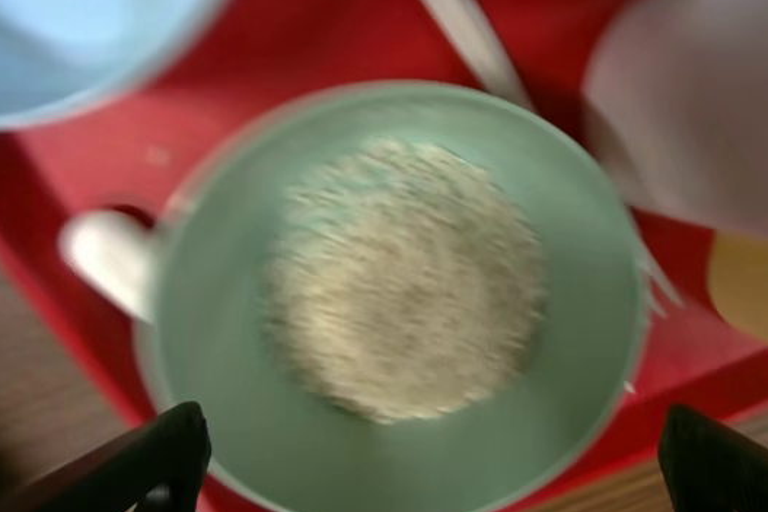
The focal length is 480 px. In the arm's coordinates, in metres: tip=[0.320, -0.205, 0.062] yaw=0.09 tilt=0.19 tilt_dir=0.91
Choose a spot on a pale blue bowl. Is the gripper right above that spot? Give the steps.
Pale blue bowl: pixel (66, 48)
Going straight down, the gripper lands at: (413, 315)
Offset right in the image ≈ -0.087 m
Offset up in the image ≈ 0.074 m
Image right, in the arm's axes = (cos(yaw), sin(yaw)) = (cos(0.09), sin(0.09)) = (0.996, 0.090)
Image up, in the arm's axes = (-sin(yaw), cos(yaw)) = (-0.090, 0.996)
Move = offset right × image right + offset up × image up = -0.087 × (0.996, 0.090) + 0.074 × (-0.090, 0.996) = (-0.093, 0.066) m
Target = tip + move = (0.320, -0.205) + (-0.093, 0.066) = (0.227, -0.139) m
Distance to move = √((-0.093)² + 0.066²) = 0.114 m
Lined up (within 0.02 m)? 0.114 ≥ 0.02, so no
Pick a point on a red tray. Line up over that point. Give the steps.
Red tray: pixel (286, 47)
Going straight down, the gripper lands at: (413, 315)
Offset right in the image ≈ -0.033 m
Offset up in the image ≈ 0.076 m
Image right, in the arm's axes = (cos(yaw), sin(yaw)) = (cos(0.09), sin(0.09)) = (0.996, 0.090)
Image up, in the arm's axes = (-sin(yaw), cos(yaw)) = (-0.090, 0.996)
Move = offset right × image right + offset up × image up = -0.033 × (0.996, 0.090) + 0.076 × (-0.090, 0.996) = (-0.040, 0.073) m
Target = tip + move = (0.320, -0.205) + (-0.040, 0.073) = (0.280, -0.132) m
Distance to move = √((-0.040)² + 0.073²) = 0.083 m
Lined up before moving (within 0.02 m)? 0.083 ≥ 0.02, so no
